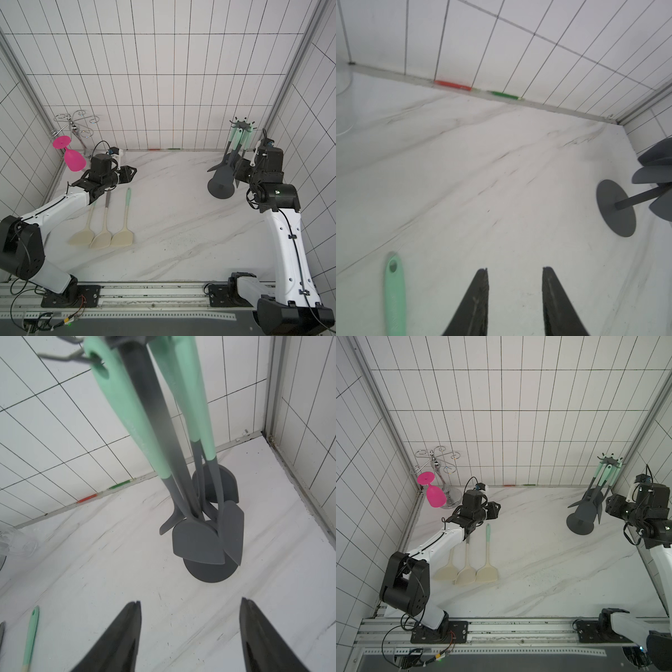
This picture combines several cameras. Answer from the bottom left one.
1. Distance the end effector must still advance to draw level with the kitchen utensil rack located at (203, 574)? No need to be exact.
10 in
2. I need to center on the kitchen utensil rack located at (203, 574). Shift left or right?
Right
